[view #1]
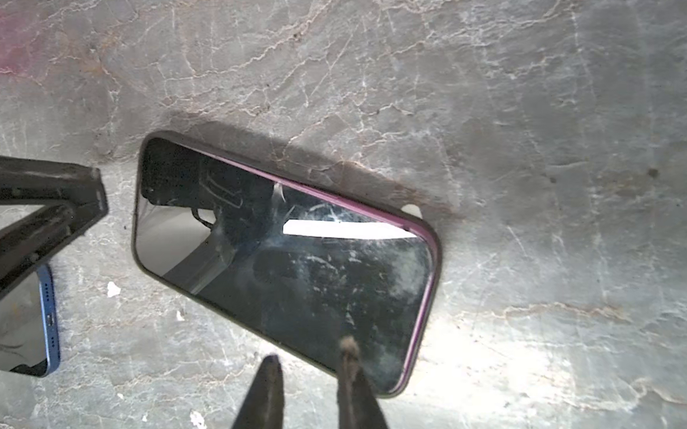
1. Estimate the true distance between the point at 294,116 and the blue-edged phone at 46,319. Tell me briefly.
~0.205 metres
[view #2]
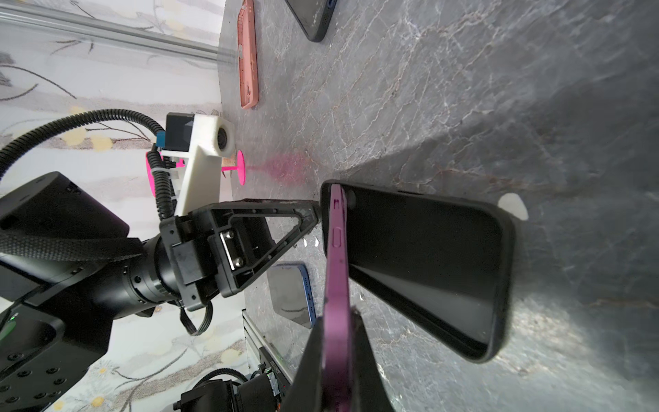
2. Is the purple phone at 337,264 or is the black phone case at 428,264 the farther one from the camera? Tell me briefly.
the black phone case
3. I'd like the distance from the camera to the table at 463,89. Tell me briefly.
Close to 0.113 metres.
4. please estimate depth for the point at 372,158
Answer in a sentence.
I'd estimate 0.170 metres.
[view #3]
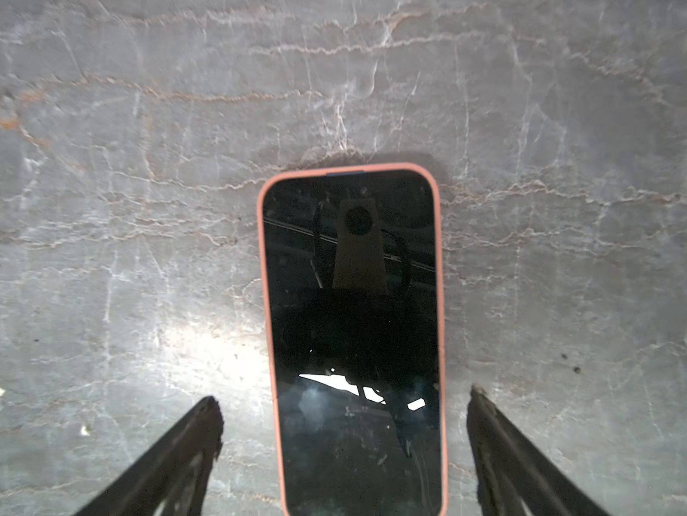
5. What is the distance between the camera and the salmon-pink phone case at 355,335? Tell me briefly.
Depth: 0.130 metres.
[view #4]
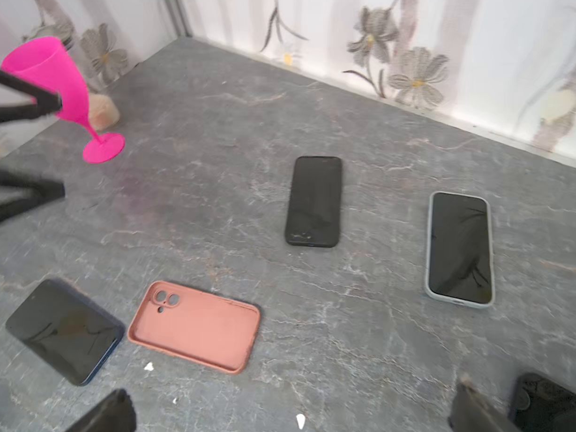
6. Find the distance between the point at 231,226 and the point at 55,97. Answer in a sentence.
I'd say 0.248 metres.
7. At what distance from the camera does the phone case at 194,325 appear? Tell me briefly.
About 0.380 metres.
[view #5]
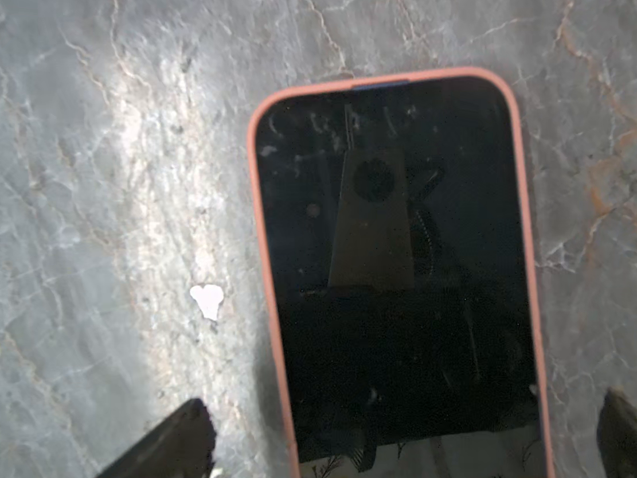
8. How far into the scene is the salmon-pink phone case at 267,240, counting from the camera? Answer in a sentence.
That's 0.112 metres.
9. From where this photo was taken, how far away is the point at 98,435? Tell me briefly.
Approximately 0.133 metres.
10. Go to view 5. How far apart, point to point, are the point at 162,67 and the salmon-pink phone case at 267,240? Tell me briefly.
Around 0.055 metres, point to point.
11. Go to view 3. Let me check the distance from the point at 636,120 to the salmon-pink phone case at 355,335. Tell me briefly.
Just about 0.145 metres.
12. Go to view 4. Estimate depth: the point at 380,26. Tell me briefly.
Estimated at 0.551 metres.
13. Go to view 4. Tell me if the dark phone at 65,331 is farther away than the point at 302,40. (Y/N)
N
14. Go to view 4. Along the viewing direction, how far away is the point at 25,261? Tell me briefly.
Maybe 0.461 metres.
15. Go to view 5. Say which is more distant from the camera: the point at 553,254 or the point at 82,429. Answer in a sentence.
I think the point at 82,429.
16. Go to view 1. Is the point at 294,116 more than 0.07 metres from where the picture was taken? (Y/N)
Y
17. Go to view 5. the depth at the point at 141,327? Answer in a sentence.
It's about 0.128 metres away.
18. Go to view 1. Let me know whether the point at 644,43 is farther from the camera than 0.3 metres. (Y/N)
N
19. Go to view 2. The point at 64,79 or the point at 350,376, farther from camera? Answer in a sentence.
The point at 64,79 is further away.
